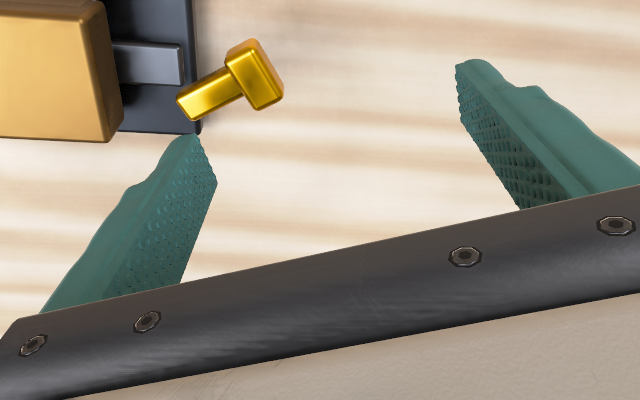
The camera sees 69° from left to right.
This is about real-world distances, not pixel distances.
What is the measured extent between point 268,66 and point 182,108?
4.4cm

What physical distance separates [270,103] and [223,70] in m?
0.024

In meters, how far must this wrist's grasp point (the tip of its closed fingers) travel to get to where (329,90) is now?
0.069

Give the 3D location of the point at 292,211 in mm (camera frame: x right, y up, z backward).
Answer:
(-17, -7, -293)

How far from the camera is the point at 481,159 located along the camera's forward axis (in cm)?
27.6

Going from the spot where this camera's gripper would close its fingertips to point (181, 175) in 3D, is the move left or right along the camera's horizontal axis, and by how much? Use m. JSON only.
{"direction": "left", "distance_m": 0.051}

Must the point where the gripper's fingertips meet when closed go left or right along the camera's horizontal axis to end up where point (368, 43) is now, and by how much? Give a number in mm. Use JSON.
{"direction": "right", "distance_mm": 21}

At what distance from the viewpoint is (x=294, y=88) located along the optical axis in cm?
24.4

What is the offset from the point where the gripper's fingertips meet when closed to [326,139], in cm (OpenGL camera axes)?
(0.0, 0.6, -8.0)

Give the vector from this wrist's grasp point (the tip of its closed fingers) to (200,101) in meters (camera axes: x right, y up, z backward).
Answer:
(-0.054, 0.014, -0.018)

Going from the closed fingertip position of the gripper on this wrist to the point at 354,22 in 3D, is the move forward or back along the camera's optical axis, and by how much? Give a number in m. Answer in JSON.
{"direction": "forward", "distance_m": 0.042}

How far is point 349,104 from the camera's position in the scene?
0.251 meters

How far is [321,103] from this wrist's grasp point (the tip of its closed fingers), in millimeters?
70

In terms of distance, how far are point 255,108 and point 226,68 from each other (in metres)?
0.020

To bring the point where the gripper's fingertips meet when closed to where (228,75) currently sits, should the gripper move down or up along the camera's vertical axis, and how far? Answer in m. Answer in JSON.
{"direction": "up", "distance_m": 0.023}

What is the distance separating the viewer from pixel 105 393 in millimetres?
65

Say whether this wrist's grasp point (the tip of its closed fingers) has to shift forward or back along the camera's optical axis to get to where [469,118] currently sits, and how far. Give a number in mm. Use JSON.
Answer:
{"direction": "back", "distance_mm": 20}

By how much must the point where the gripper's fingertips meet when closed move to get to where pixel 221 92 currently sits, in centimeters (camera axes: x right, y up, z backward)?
(-4.5, 1.7, -1.6)

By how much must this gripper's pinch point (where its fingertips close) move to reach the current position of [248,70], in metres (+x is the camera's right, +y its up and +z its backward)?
(-0.031, 0.023, -0.002)

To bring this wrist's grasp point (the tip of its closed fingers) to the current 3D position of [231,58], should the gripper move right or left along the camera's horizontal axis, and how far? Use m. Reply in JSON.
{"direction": "left", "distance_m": 0.038}
